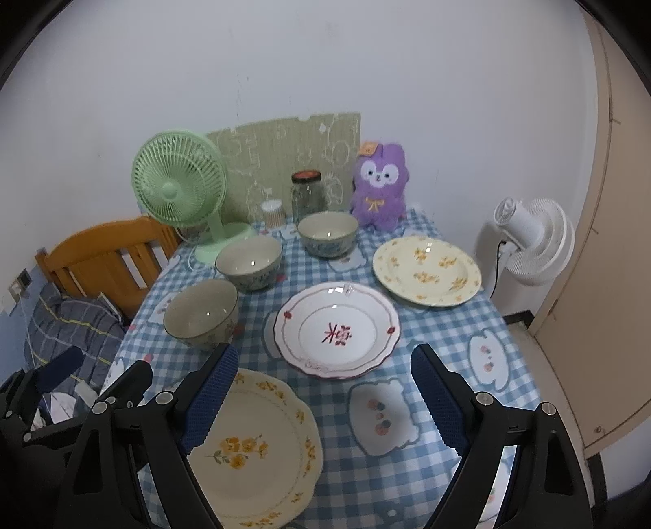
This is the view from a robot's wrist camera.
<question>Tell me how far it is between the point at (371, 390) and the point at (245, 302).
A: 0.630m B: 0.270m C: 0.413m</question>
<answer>B</answer>
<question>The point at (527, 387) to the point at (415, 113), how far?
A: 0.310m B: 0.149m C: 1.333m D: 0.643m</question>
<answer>D</answer>
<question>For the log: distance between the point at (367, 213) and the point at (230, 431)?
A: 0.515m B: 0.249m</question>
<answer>A</answer>
